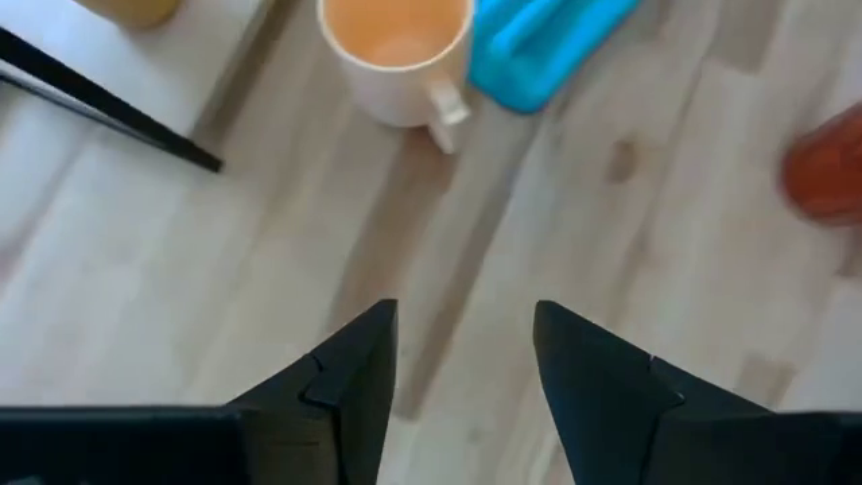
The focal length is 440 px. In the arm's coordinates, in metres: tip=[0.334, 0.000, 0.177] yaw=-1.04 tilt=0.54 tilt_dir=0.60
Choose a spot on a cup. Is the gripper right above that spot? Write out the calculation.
Cup: pixel (399, 41)
Going straight down, the gripper lands at: (461, 327)
Error right in the picture: about -0.042 m
Error up in the picture: about 0.201 m
Picture right, in the arm's axes = (cos(yaw), sin(yaw)) = (cos(-1.04), sin(-1.04)) = (0.506, -0.862)
Picture up, in the arm's axes = (-sin(yaw), cos(yaw)) = (0.862, 0.506)
Move = error right * picture right + error up * picture up = -0.042 * (0.506, -0.862) + 0.201 * (0.862, 0.506) = (0.152, 0.138) m
Target = tip + move = (0.334, 0.000) + (0.152, 0.138) = (0.486, 0.138) m
Distance to move = sqrt(0.152^2 + 0.138^2) = 0.205 m
Lined up (within 0.02 m)? 0.205 >= 0.02, so no
